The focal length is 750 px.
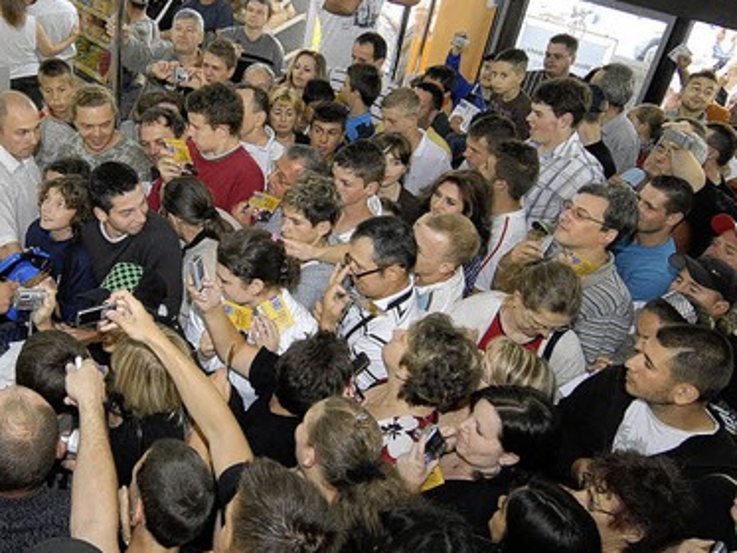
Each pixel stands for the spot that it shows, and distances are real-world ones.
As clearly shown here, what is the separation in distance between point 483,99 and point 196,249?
428 cm

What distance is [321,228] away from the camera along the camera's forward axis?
3517 millimetres

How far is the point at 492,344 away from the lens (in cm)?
284

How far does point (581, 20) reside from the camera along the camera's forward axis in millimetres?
8799

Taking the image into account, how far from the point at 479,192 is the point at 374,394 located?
1.56 metres

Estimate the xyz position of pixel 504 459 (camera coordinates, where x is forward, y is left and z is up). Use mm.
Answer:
(2394, -433, -586)

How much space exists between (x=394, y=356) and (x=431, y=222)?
0.91m

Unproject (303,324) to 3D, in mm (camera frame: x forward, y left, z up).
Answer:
(3069, 272, -202)

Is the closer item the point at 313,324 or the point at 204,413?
the point at 204,413

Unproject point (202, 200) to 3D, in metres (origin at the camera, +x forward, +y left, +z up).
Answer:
(3.49, 0.79, 0.36)

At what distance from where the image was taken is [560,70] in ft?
23.7

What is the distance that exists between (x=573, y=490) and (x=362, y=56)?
4927 millimetres

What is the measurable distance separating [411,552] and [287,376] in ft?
2.65

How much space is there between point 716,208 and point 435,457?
11.0 feet

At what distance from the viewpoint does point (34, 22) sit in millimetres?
5869

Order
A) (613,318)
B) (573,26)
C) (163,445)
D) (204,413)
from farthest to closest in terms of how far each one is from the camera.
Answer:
1. (573,26)
2. (613,318)
3. (204,413)
4. (163,445)

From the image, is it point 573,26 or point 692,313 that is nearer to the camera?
point 692,313

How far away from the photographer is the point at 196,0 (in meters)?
7.30

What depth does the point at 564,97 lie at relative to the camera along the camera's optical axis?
4.85 meters

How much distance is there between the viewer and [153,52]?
20.1 feet

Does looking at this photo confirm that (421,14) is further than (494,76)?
Yes

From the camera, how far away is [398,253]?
3.09 m

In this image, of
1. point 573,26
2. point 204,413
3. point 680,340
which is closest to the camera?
point 204,413
